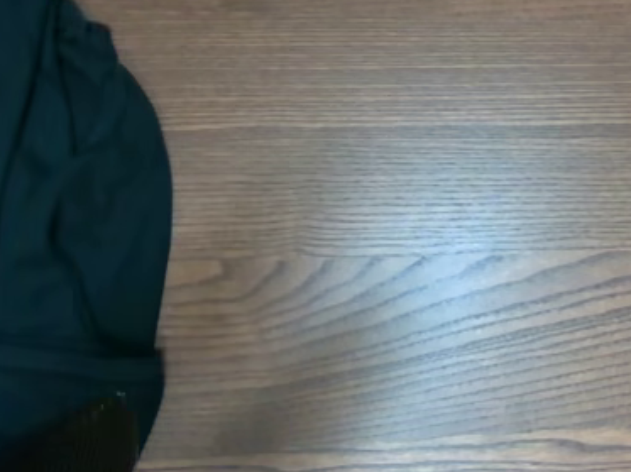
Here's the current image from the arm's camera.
Operator: How far to go forward till I'm level with the black garment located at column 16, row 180?
Robot: About 22.5 cm
Operator: What direction, left or right, puts the gripper in line with the black garment?
Robot: Left
